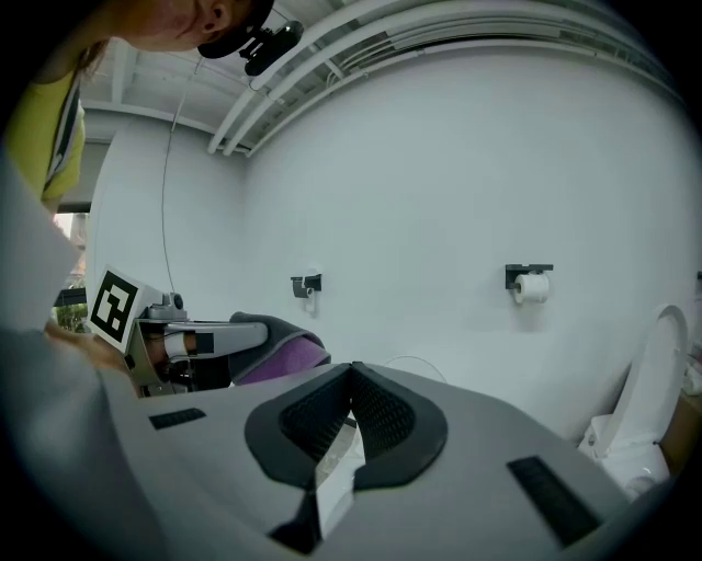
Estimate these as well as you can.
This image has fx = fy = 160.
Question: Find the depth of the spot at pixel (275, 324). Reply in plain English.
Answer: The spot at pixel (275, 324) sits 17.3 cm from the camera.

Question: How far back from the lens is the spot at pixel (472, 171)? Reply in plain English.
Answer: In this image, the depth of the spot at pixel (472, 171) is roughly 53.7 cm.

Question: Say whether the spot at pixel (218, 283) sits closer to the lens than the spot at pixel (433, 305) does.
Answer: No

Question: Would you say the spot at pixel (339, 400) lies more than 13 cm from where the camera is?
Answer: No

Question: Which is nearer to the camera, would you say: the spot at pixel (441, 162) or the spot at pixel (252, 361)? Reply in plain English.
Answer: Of the spot at pixel (252, 361) and the spot at pixel (441, 162), the one nearer the lens is the spot at pixel (252, 361).

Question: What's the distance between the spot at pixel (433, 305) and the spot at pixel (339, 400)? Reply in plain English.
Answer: As the crow flies, the spot at pixel (433, 305) to the spot at pixel (339, 400) is 69.5 cm.

